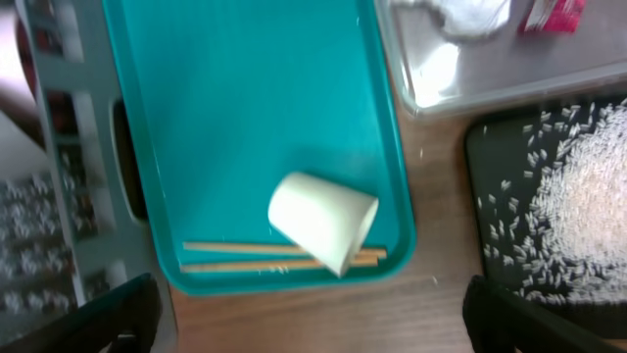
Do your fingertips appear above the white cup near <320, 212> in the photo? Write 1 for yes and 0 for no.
0.

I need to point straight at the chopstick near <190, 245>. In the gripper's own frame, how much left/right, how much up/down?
Shift 14.8cm left and 16.7cm down.

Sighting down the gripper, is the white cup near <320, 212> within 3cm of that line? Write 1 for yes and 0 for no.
0

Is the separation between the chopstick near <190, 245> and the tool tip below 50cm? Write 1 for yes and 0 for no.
1

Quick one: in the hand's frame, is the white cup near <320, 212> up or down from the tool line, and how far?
It's 6.8cm down.

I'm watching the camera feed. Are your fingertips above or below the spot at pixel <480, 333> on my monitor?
In the shot, the fingertips are above the spot at pixel <480, 333>.

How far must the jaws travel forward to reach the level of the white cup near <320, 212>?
15.9cm in the pointing direction.

